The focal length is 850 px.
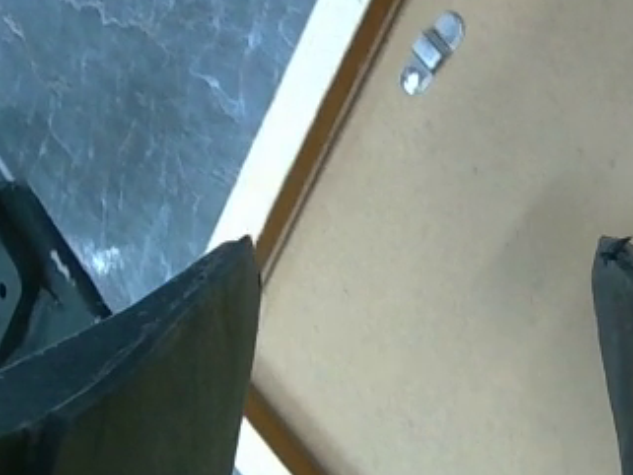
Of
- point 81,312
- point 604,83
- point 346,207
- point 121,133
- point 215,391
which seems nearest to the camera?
point 215,391

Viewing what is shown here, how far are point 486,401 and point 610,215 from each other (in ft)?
0.176

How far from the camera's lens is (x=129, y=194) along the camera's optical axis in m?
0.300

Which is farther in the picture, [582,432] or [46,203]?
[46,203]

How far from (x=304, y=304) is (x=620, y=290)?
0.386 ft

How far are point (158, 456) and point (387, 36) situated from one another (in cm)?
13.1

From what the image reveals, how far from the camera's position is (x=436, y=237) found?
0.652 feet

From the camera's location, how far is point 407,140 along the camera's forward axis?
202mm

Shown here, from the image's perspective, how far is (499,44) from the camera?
0.181m

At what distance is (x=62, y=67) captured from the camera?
12.70 inches

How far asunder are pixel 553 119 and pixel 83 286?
0.205 m

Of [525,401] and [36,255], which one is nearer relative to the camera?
[525,401]

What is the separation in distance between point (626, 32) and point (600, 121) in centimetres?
1.9

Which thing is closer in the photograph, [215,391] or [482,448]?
[215,391]

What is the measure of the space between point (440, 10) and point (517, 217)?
0.051 m

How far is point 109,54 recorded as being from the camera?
0.301 m

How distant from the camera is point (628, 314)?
12.0 cm

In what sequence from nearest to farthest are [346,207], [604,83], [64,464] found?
[64,464] < [604,83] < [346,207]

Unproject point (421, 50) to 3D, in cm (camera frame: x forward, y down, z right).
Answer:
(19.5, -4.4, 2.5)

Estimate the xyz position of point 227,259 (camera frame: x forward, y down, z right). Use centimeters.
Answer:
(13.5, 0.3, -1.3)

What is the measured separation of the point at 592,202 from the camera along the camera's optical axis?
17.0cm

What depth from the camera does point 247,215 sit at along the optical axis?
0.755ft

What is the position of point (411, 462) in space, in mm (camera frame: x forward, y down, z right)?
(213, 55, 24)
